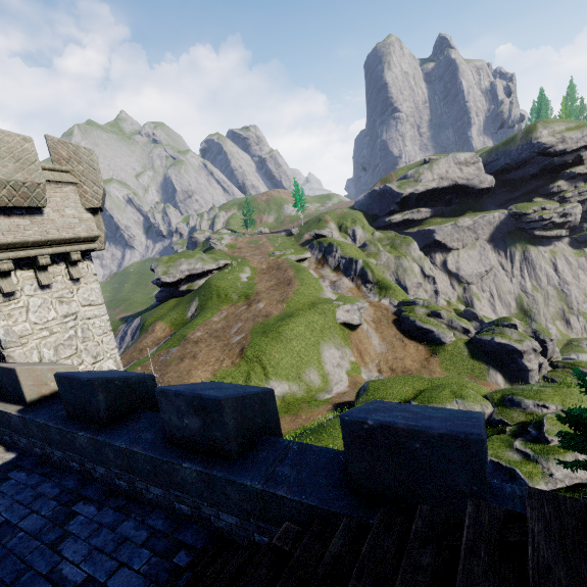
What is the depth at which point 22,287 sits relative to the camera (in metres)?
9.05

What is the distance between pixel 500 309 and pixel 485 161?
3227 centimetres

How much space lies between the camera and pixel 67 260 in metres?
10.2

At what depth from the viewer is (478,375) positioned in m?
34.3

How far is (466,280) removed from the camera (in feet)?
214

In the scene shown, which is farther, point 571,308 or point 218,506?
point 571,308

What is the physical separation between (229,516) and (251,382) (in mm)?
26970

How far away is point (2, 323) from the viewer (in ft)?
27.6

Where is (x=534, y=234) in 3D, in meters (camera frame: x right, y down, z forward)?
(47.56, -11.64, 65.65)

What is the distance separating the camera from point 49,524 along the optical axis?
5.23 meters

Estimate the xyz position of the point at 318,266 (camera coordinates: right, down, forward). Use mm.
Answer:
(4338, -4706, 58650)

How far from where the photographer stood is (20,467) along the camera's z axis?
22.7 feet

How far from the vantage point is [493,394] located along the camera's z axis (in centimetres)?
2356

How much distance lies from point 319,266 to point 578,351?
4639 cm

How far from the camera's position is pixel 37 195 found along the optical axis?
883 cm

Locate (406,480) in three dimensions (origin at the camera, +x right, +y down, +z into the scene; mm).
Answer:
(1145, 1894, 3296)

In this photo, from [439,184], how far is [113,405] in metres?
73.0

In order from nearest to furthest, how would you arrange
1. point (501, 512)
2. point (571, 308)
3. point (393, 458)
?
point (501, 512), point (393, 458), point (571, 308)

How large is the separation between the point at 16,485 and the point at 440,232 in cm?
7079

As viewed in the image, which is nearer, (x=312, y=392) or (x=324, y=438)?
(x=324, y=438)

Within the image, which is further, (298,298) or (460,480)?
(298,298)

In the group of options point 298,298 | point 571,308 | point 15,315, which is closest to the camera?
point 15,315

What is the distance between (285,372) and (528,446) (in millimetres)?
19420
